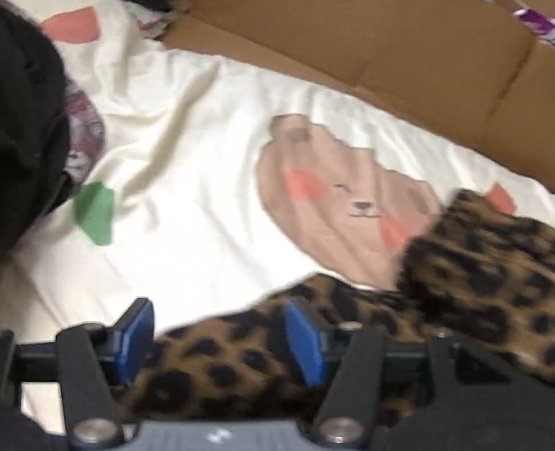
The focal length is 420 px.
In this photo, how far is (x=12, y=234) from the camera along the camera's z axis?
20.7 centimetres

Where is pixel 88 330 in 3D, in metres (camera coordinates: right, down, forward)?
(-0.044, 0.026, 0.090)

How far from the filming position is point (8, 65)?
245 millimetres

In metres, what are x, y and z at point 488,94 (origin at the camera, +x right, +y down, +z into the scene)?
(0.312, -0.182, 0.529)

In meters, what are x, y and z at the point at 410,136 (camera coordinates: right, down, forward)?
(0.174, -0.112, 0.511)

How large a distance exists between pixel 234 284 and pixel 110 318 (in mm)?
87

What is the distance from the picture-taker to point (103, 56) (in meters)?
0.364

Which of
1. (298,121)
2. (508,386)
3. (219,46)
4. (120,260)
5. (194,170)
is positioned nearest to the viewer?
(508,386)

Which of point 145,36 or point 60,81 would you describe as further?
point 145,36

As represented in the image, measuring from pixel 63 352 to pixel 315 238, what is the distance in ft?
0.879

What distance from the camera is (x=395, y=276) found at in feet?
1.096

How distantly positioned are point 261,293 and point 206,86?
0.807 ft

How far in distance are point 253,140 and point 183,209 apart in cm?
11.5

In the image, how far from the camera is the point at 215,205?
0.322 meters

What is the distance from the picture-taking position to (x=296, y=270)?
30.8cm

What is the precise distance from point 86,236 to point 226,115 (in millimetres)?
195

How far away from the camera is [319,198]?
366mm

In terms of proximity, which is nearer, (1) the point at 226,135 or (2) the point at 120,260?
(2) the point at 120,260

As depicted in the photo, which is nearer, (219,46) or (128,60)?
(128,60)

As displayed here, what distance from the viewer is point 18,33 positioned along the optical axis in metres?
0.293

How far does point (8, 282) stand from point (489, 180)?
1.801 ft

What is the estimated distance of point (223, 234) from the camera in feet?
1.008

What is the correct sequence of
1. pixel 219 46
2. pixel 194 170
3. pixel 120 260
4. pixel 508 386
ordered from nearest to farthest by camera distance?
pixel 508 386, pixel 120 260, pixel 194 170, pixel 219 46
